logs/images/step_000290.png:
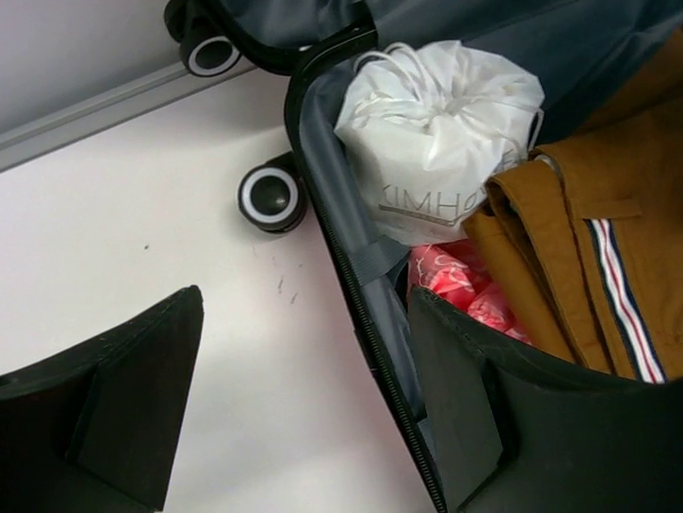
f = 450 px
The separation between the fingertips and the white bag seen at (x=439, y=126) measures 17.0 centimeters.
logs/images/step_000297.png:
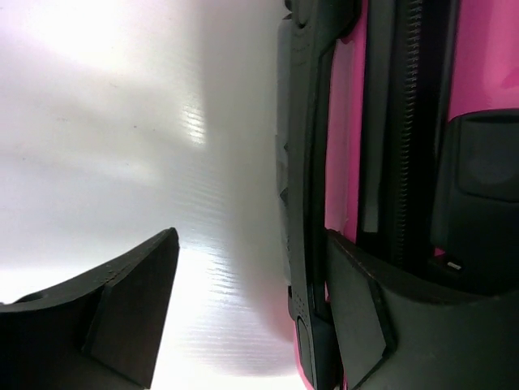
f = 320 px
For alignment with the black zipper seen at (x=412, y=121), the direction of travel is right.
